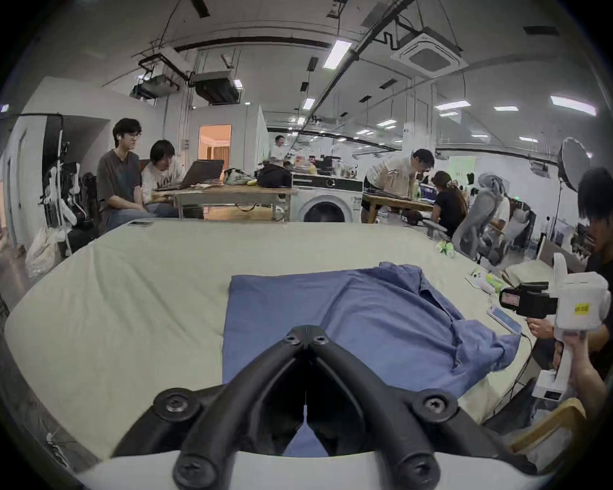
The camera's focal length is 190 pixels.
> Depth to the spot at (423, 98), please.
approximately 442.9 cm
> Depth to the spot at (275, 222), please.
approximately 106.9 cm
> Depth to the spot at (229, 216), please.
approximately 154.9 cm
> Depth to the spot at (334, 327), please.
approximately 34.5 cm
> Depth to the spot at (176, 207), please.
approximately 122.8 cm
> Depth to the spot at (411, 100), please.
approximately 465.2 cm
